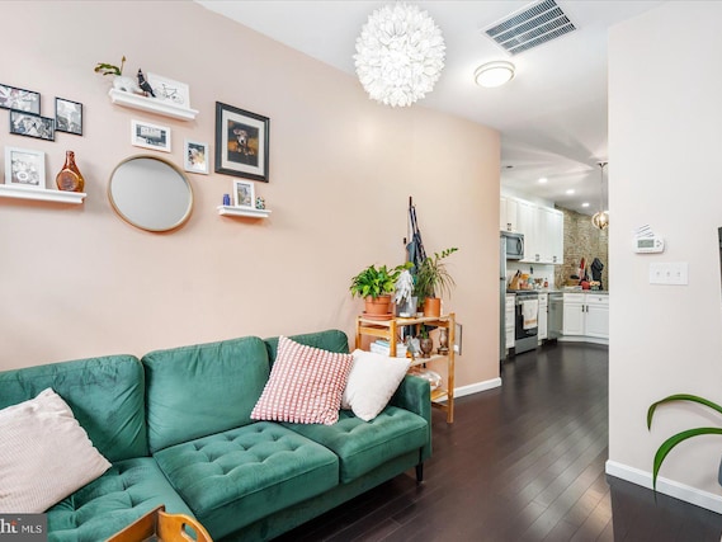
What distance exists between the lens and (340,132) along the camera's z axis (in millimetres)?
2784

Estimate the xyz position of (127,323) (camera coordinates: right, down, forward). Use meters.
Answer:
(-1.22, 0.27, 1.91)

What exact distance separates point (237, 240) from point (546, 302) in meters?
5.77

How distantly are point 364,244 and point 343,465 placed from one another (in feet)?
5.57

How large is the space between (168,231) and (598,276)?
8.18 meters

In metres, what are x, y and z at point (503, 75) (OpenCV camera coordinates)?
(1.06, -1.46, 2.68)

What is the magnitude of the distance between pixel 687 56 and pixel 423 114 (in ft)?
6.07

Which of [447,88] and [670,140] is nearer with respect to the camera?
[670,140]

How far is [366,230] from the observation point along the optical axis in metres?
2.94

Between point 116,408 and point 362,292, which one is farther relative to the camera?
point 362,292

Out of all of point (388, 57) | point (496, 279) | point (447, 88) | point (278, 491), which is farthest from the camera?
point (496, 279)

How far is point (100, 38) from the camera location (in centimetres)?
184

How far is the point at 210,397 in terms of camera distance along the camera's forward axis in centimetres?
187

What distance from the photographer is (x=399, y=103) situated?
1933 mm

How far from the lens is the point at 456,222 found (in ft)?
11.9

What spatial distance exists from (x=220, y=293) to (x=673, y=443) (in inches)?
102

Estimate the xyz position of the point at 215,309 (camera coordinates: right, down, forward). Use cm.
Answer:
(-87, 23, 218)

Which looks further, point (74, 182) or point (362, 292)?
point (362, 292)

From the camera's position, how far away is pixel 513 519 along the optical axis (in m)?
1.79

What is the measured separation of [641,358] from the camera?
2.14 metres

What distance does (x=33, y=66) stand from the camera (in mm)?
1680

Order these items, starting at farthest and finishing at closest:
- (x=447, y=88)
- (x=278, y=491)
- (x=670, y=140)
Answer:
(x=447, y=88)
(x=670, y=140)
(x=278, y=491)

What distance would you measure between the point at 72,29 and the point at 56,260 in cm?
112
